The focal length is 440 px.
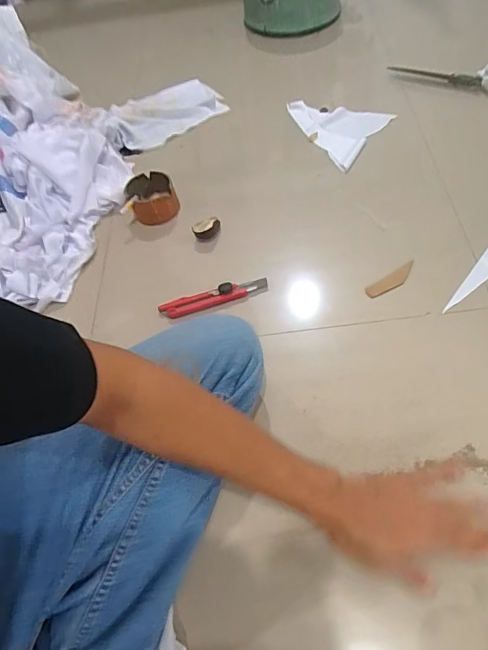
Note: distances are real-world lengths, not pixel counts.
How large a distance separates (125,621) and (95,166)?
2.560ft

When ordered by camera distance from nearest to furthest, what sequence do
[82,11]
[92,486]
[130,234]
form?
[92,486] < [130,234] < [82,11]

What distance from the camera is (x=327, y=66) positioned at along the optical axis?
1.261 m

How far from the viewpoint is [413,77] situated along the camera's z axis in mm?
1013

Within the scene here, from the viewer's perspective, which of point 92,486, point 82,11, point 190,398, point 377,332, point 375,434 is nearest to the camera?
point 190,398

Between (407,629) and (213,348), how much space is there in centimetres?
35.5

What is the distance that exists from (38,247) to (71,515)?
523mm

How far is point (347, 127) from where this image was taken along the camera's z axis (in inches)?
36.81

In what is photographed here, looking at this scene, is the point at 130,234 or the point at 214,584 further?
the point at 130,234

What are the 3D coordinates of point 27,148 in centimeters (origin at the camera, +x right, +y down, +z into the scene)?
(-37.9, -30.5, 87.5)

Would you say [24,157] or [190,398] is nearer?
[190,398]

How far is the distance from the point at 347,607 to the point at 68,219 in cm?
77.7

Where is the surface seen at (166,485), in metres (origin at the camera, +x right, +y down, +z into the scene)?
(-0.078, 0.169, 0.450)

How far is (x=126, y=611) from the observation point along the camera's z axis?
1.386 ft

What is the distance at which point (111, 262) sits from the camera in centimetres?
80.0

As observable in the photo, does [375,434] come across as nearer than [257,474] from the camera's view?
No

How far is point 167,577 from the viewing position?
0.437 metres

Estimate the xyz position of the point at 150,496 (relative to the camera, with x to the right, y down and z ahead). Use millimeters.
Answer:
(-93, 178, 444)

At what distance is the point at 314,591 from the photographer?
432mm

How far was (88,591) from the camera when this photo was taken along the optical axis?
421mm

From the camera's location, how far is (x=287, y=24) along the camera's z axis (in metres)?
1.171

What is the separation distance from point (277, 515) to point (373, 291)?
357 millimetres

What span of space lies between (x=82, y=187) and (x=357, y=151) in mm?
533
